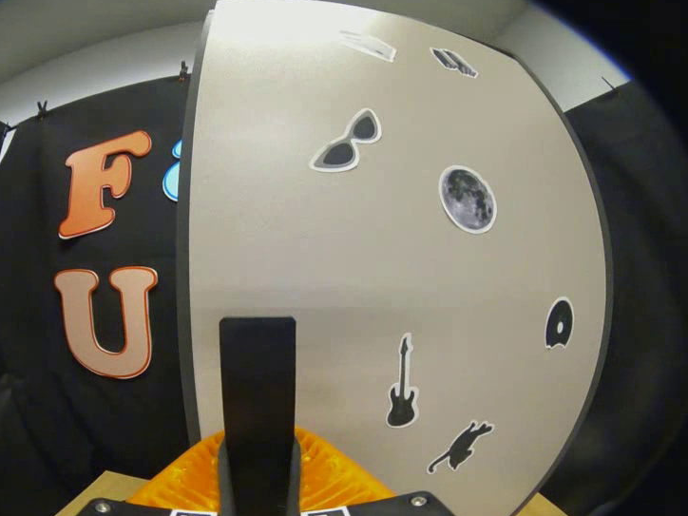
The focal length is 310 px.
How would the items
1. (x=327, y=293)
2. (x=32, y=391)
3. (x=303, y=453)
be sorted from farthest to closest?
(x=32, y=391), (x=327, y=293), (x=303, y=453)

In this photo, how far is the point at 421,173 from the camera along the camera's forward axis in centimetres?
17.8

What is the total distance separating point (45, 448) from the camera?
363 mm

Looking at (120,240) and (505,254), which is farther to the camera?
(120,240)

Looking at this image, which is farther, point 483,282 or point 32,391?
point 32,391

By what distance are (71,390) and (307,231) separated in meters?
0.846

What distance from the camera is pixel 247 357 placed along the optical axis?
0.359 feet

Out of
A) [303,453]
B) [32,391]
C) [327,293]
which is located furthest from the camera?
[32,391]

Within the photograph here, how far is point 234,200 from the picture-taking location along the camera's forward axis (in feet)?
0.479

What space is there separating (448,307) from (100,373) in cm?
75.1

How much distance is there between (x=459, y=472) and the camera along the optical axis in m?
0.170

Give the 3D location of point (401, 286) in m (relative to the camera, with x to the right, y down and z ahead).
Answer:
(0.032, 0.017, 0.166)

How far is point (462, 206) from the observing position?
0.600ft

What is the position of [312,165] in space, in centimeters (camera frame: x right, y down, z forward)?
(-1.5, -5.7, 16.0)

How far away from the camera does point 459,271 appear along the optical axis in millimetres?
178

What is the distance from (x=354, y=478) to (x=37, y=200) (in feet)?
3.222

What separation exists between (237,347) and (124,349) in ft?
2.019

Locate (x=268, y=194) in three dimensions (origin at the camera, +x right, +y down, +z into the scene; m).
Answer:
(-0.037, -0.038, 0.151)

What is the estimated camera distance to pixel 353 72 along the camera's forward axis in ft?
0.582

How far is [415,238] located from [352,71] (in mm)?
135

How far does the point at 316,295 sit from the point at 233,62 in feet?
0.588

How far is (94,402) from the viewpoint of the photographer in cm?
48.8
